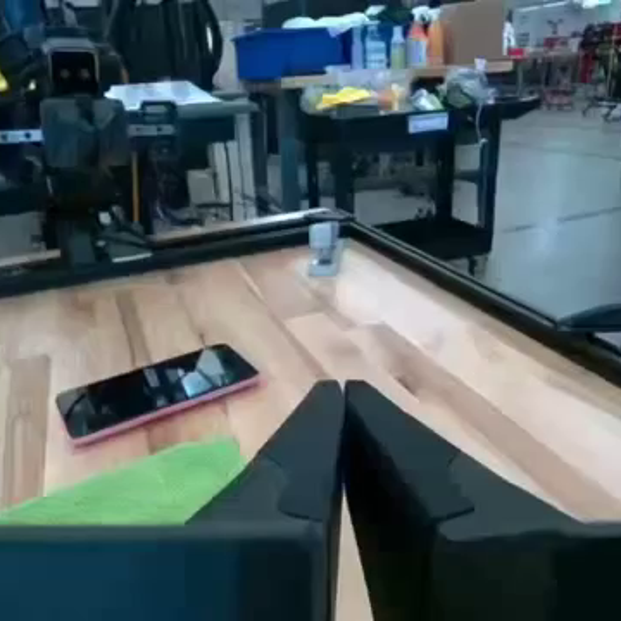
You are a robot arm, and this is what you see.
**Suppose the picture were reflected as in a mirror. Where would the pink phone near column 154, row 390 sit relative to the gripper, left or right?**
right

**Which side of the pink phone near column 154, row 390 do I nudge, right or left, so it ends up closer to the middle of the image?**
left

